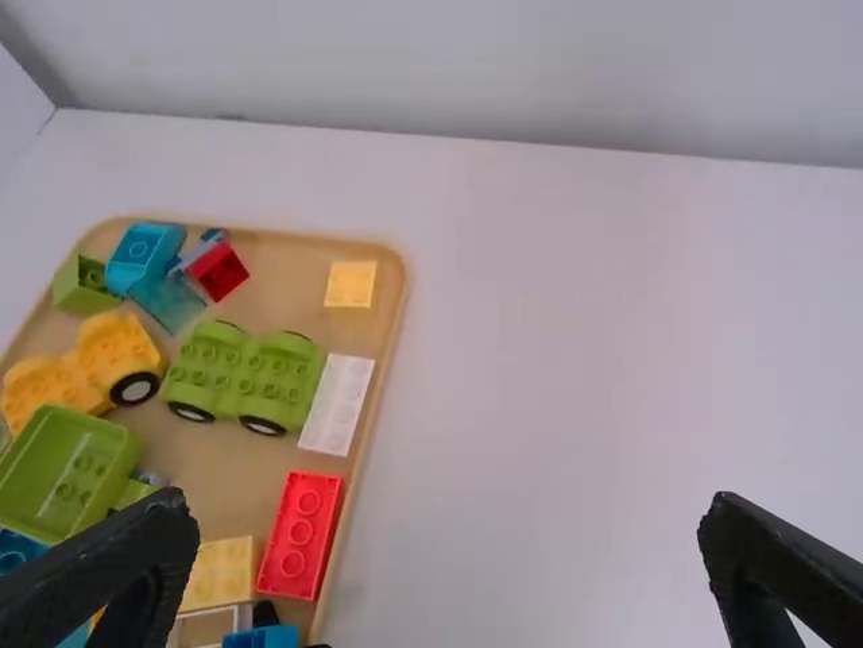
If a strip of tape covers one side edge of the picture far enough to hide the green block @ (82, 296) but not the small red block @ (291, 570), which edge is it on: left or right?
Left
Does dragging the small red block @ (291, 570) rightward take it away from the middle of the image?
No
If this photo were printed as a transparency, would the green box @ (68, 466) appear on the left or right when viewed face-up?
Left
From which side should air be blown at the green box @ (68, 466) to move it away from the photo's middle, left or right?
Right
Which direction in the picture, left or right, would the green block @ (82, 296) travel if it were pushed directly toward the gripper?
Right
